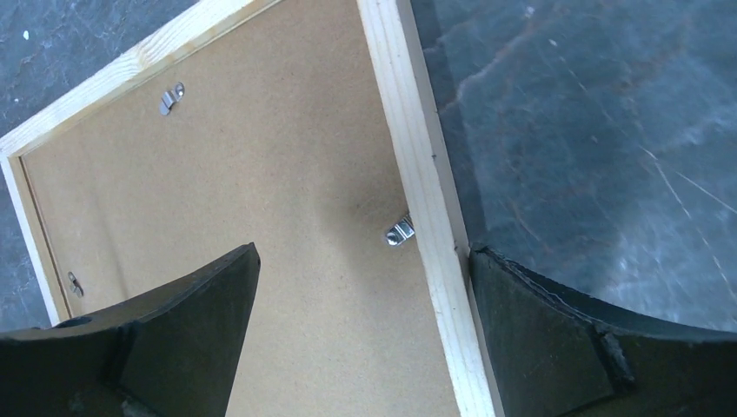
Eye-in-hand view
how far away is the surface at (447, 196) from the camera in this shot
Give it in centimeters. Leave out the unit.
14.6
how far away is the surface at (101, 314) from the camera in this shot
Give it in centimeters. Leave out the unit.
7.8
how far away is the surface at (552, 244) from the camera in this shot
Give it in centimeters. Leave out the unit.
14.4
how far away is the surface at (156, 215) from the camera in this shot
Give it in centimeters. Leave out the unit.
23.8
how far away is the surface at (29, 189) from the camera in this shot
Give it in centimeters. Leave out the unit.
30.6
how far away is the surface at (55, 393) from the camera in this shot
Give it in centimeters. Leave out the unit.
5.6
